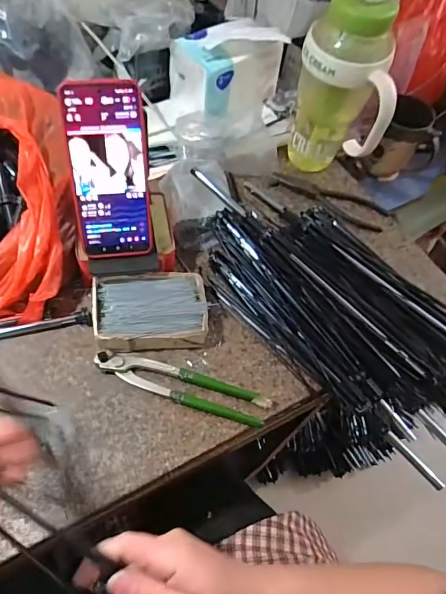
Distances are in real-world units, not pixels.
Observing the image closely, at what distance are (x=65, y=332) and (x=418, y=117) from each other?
1.996 feet

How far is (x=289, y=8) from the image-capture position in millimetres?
691

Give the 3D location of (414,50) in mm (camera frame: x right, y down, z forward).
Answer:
(281, -357, 736)

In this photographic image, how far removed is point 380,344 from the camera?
49.9 centimetres

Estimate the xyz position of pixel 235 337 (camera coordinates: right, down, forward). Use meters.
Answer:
(0.014, 0.053, 0.522)

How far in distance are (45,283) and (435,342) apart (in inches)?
17.84

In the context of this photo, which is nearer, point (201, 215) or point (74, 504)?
point (74, 504)

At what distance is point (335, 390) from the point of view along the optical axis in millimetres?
483

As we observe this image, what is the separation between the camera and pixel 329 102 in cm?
63.4

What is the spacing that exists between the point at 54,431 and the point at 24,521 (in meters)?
0.093

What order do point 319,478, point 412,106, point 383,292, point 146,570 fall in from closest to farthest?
1. point 146,570
2. point 383,292
3. point 412,106
4. point 319,478

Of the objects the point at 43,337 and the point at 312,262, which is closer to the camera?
the point at 43,337

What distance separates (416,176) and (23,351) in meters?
0.710

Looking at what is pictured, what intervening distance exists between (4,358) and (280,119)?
1.815 ft

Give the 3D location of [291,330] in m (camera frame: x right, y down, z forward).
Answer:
(0.080, 0.044, 0.514)

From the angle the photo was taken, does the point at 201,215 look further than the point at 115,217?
Yes

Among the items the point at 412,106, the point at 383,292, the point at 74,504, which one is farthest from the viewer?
the point at 412,106

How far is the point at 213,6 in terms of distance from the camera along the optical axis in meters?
0.760

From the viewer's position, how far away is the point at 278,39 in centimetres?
68.7

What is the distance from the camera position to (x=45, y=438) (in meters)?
0.415

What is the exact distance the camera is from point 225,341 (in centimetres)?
51.7

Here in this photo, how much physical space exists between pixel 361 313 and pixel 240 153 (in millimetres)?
320

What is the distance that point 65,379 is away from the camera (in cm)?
45.5
